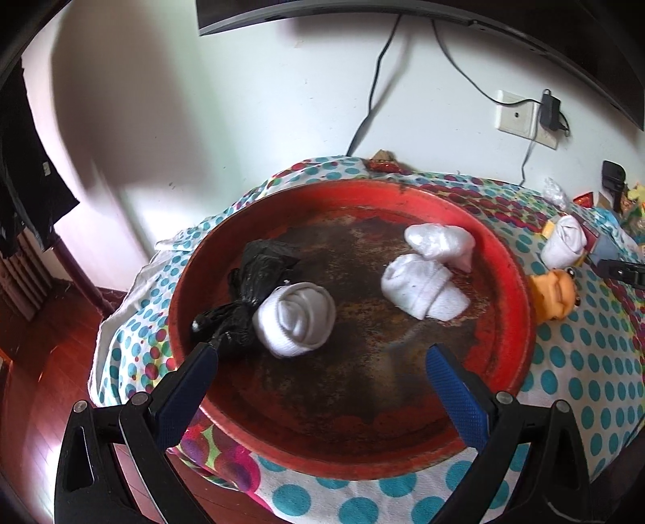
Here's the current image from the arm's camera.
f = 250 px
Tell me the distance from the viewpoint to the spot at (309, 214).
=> 32.5 centimeters
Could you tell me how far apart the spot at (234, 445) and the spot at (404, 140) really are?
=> 49.5 centimeters
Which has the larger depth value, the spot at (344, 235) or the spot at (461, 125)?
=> the spot at (461, 125)
